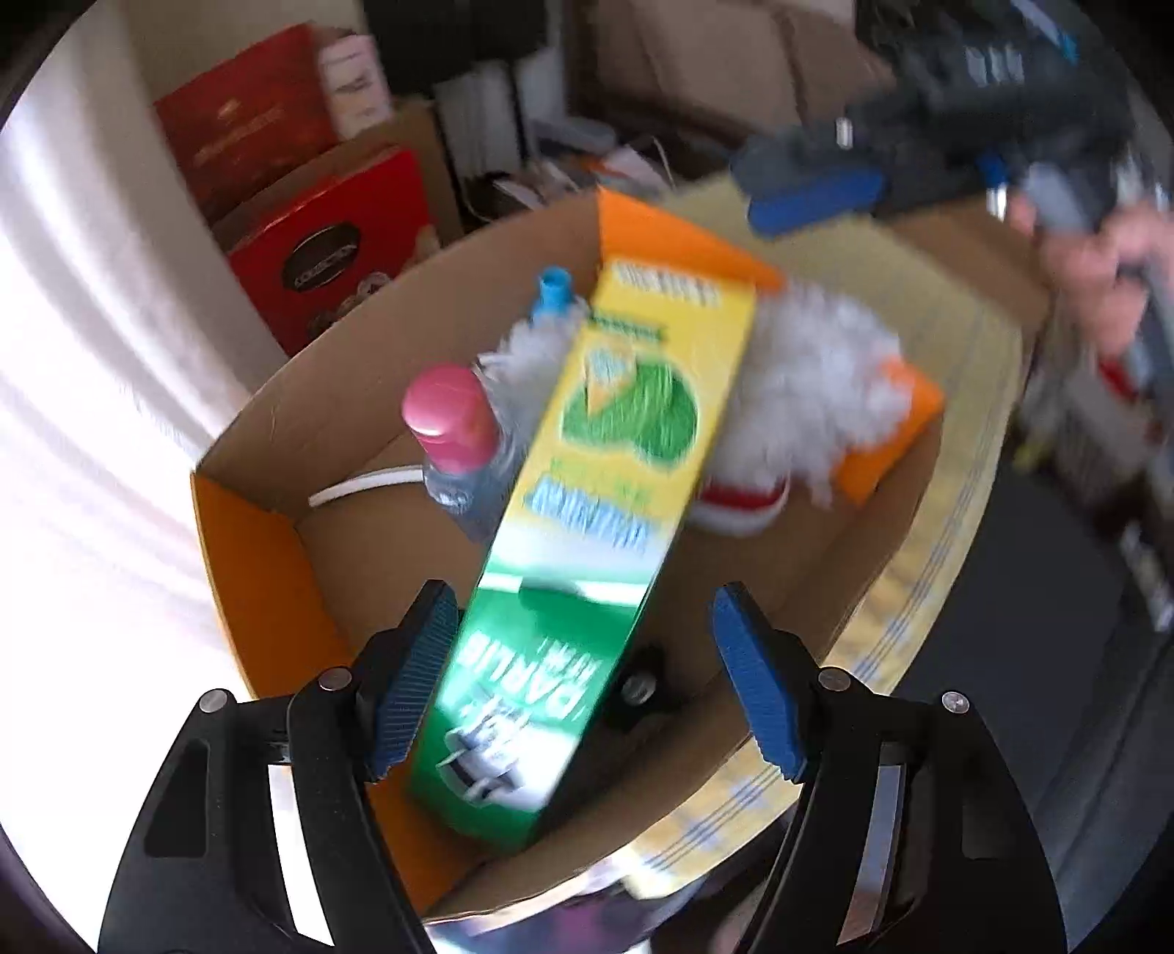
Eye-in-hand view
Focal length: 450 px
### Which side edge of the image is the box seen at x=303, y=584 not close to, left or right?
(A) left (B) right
B

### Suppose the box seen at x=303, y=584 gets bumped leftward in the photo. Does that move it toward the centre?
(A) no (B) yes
A

